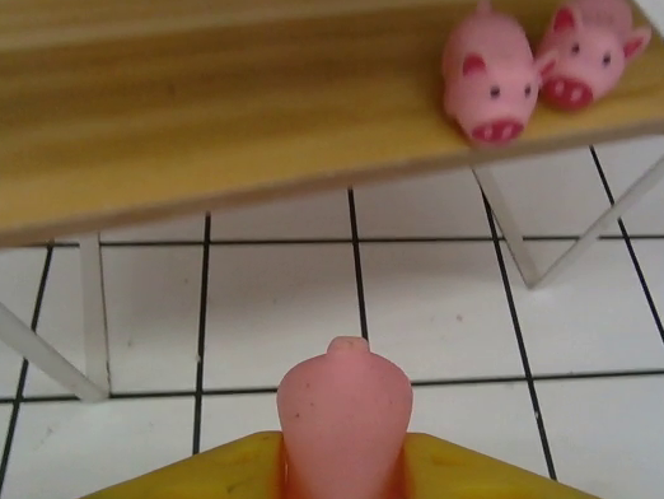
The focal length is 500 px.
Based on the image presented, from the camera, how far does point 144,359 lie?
29.3 cm

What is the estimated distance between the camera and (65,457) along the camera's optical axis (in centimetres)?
26.3

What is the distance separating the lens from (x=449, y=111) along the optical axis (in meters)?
0.178

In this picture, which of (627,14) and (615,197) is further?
(615,197)

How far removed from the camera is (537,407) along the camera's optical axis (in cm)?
29.7

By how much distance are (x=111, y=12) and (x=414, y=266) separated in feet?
0.736

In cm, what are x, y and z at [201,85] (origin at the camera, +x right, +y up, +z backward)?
(-4.7, 5.9, -18.3)

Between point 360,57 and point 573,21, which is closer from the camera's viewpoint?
point 573,21

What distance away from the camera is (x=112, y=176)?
161 mm

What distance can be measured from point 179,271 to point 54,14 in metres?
0.165

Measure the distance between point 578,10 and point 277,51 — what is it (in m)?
0.108

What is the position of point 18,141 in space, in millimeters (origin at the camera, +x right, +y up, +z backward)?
(-102, 35, -165)

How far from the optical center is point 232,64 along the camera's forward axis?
0.623 feet

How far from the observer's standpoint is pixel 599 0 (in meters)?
0.184

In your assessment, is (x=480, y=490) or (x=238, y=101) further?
(x=238, y=101)

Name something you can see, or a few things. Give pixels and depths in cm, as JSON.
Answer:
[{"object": "pink pig", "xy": [344, 424], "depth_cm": 8.4}]

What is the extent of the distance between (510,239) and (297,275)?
0.503 ft

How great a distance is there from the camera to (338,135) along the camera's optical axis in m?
0.177
